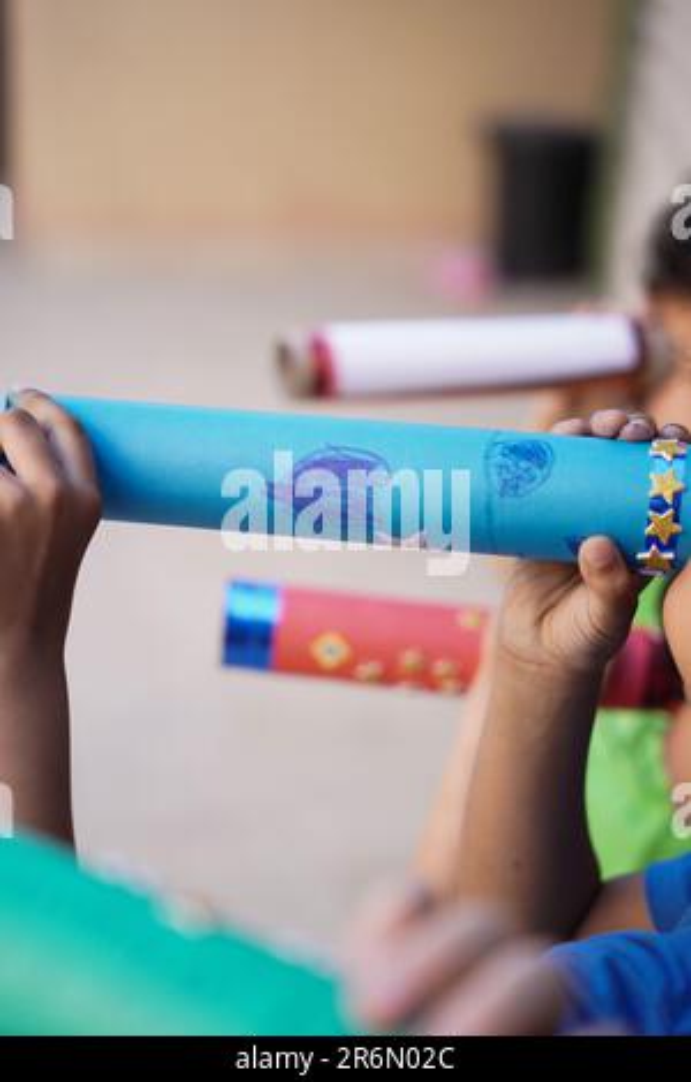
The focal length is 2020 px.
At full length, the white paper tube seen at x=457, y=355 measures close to 20.3 cm.
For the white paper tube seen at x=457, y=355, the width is 3.9 cm.
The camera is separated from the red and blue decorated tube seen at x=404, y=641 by 125.7 cm.
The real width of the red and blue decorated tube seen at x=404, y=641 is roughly 5.2 cm.
